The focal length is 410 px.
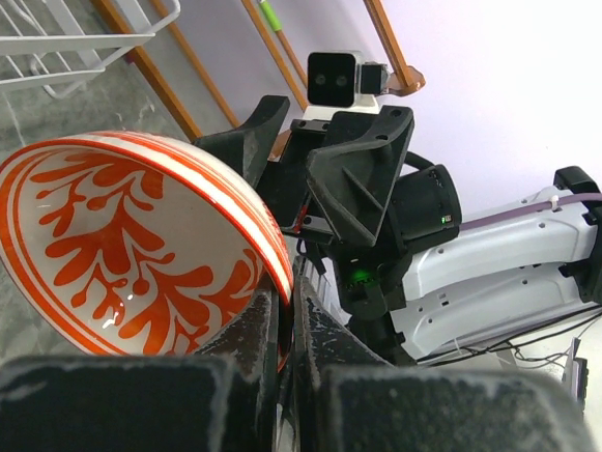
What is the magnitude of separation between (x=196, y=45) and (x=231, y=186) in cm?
60.7

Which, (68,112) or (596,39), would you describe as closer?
(68,112)

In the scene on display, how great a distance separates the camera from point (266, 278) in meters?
0.126

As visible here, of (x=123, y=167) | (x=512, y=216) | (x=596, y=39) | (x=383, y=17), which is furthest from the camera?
(x=596, y=39)

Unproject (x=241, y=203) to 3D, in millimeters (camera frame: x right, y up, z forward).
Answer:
(-17, 6, 115)

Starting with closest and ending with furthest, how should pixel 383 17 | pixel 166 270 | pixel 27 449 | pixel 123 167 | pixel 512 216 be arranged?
pixel 27 449, pixel 123 167, pixel 166 270, pixel 512 216, pixel 383 17

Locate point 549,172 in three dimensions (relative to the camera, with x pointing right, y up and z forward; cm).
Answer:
(44.1, 9.5, 72.5)

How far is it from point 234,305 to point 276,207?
0.124 meters

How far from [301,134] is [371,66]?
76 mm

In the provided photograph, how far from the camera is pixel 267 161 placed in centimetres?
30.5

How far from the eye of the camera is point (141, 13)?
1.011ft

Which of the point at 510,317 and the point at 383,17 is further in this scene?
the point at 383,17

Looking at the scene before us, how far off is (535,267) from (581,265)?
40 mm

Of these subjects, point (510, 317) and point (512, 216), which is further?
point (510, 317)

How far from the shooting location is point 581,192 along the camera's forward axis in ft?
1.285

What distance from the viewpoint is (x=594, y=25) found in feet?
2.039

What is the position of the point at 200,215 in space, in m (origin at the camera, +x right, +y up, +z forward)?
(-0.040, 0.004, 0.159)

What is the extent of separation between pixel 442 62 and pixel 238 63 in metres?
0.329

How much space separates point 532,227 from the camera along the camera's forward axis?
373 mm

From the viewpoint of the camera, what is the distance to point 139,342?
0.169 m

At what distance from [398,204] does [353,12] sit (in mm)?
432

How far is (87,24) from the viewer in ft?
1.432

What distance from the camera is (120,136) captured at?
0.389 feet
